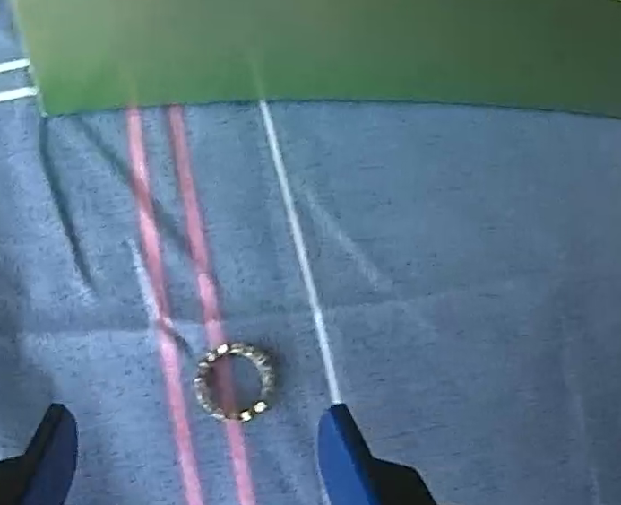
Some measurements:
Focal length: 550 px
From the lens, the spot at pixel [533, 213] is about 0.206m away.
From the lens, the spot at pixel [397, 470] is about 0.094m away.
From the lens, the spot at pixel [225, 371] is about 0.153m away.
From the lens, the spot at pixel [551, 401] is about 0.179m away.
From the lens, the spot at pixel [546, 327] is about 0.189m away.
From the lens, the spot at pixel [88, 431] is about 0.136m away.
